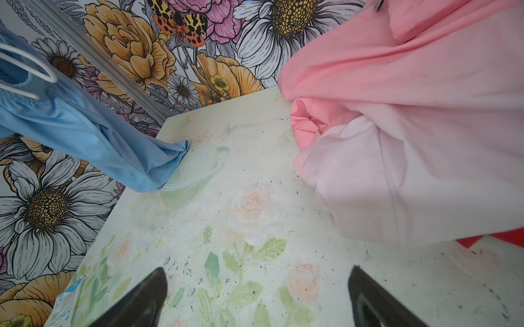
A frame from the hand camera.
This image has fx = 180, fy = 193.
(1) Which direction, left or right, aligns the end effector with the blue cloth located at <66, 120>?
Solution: It's left for the blue cloth located at <66, 120>.
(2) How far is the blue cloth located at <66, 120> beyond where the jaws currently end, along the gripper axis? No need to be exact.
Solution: 28cm ahead.
